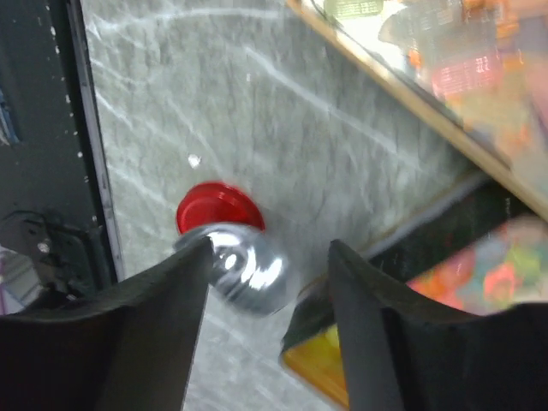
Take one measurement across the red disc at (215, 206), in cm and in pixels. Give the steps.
Real size: about 5.5 cm
Edges: (177, 208), (254, 205)
Size in pixels = sqrt((254 - 177)^2 + (208 - 205)^2) = 77 px
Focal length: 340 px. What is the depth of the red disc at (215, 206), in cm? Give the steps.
Distance from the camera = focal length * real size / size in pixels = 340 * 5.5 / 77 = 24.3 cm
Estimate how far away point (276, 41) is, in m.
0.18
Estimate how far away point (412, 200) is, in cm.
19.8
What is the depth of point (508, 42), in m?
0.14
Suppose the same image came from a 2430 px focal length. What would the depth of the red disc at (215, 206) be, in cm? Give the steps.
Distance from the camera = focal length * real size / size in pixels = 2430 * 5.5 / 77 = 173.6 cm
